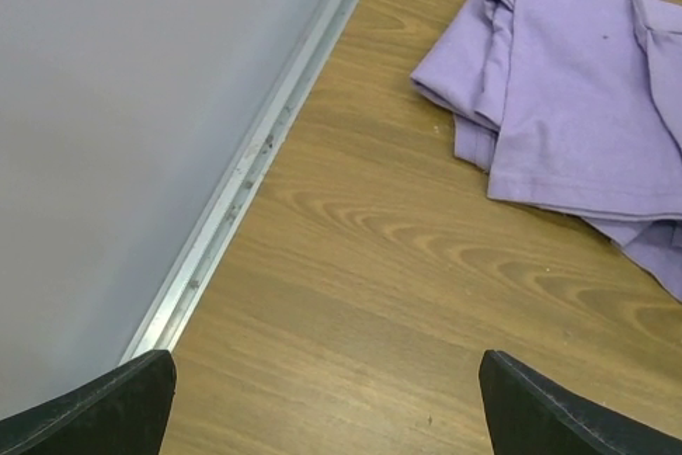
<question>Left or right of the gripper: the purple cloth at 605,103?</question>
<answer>right</answer>
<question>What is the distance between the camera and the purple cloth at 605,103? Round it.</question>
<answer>about 35 centimetres</answer>
